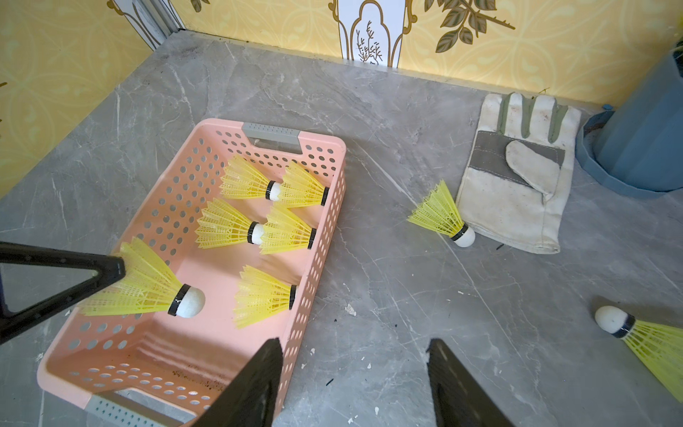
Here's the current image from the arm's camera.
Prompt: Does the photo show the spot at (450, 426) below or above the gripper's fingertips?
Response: Below

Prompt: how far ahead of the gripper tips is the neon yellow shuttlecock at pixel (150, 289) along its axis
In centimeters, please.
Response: About 10.1 cm

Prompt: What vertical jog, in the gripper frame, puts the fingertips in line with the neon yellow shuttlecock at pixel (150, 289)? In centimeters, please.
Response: 6.4 cm down

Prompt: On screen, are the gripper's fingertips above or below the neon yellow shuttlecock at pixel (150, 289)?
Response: Below

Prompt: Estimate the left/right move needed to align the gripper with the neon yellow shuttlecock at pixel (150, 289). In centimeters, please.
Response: 18.0 cm left

